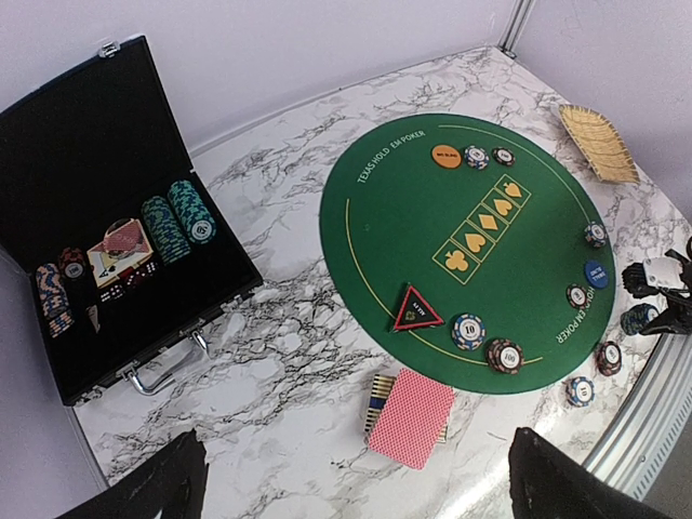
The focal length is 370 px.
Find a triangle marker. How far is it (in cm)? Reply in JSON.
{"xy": [416, 310], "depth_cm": 43.0}
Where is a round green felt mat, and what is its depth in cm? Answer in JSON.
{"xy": [400, 216], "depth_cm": 50.1}
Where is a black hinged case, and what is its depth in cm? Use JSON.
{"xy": [65, 141], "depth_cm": 32.2}
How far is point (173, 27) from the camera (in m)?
0.36
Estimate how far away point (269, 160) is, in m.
0.53
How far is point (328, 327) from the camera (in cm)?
42.4
